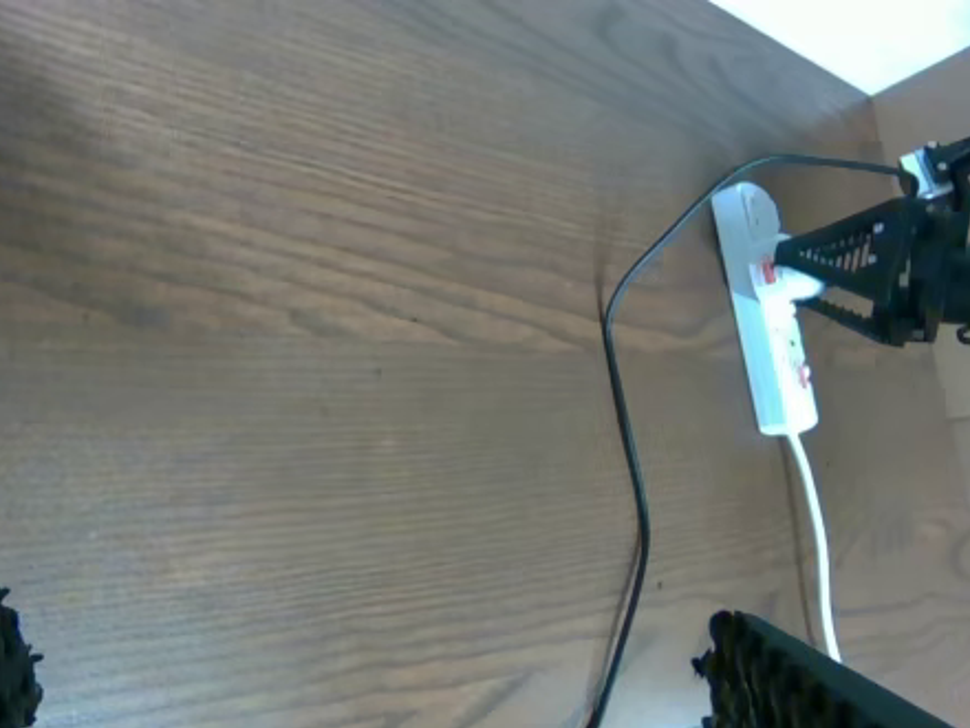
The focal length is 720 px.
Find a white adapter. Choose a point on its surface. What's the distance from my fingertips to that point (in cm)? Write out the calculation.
Where the fingertips would meet: pixel (379, 652), depth ≈ 9.5 cm
White adapter: pixel (766, 285), depth ≈ 56.6 cm
Forward = object depth − fingertip depth = 56.6 − 9.5 = 47.1 cm
Right of the fingertips ≈ 30.2 cm
Down from the fingertips ≈ -12.3 cm
Total distance = √(forward² + right² + down²) = √(47.1² + 30.2² + (-12.3)²) = 57.3 cm
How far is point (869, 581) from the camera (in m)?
0.647
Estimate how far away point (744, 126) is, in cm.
68.2
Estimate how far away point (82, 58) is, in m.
0.305
